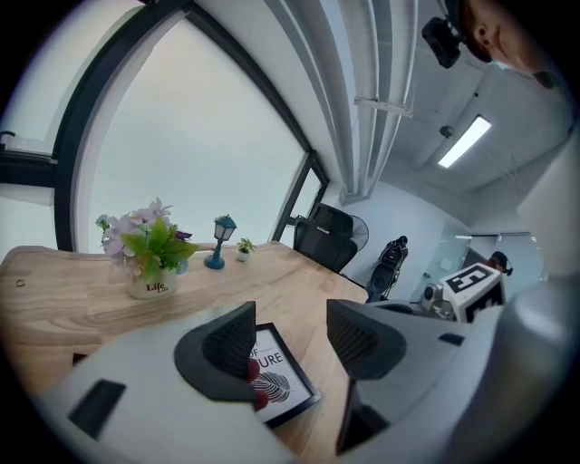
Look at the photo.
the surface at (358, 215) depth (from camera) (feet) = 9.1
measured distance the surface at (345, 298) to the surface at (341, 318) (feet) = 2.1
nearest pick (the surface at (345, 298), the surface at (341, 318)) = surface at (341, 318)
lens-to-surface at (414, 246) distance (feet) = 7.4
